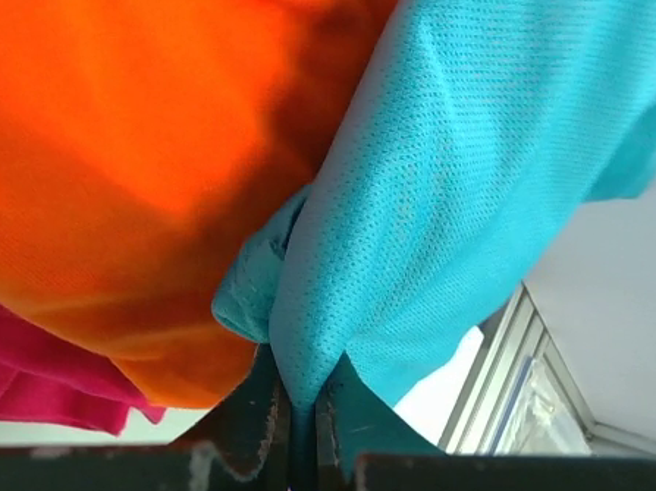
(1) For this image, determine the depth of the spot at [217, 110].
Solution: about 10.6 centimeters
(2) Judging from the image, how far is the spot at [352, 392] from the spot at [470, 109]?
Solution: about 6.7 centimeters
(3) What depth does the camera see the spot at [470, 109] at?
Solution: about 12.8 centimeters
(4) Tell me the distance from the camera to the spot at [432, 361].
Solution: about 15.8 centimeters
(5) From where the camera stands, is the spot at [414, 312] or the spot at [97, 331] closer?
Solution: the spot at [97, 331]
(6) In this picture, how far from the camera is the spot at [352, 392]?
Solution: about 10.1 centimeters
(7) Depth estimate for the spot at [490, 288], please.
Solution: about 16.6 centimeters
